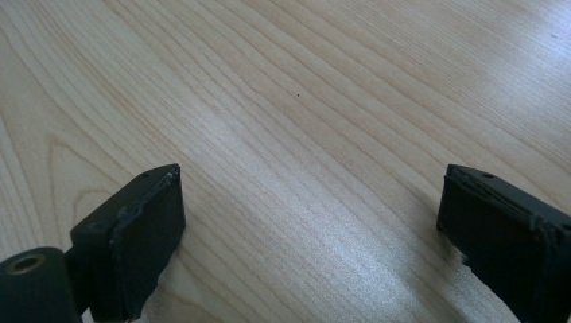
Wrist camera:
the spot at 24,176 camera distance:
110 millimeters.
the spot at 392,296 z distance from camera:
90 millimeters.
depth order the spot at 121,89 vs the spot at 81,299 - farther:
The spot at 121,89.
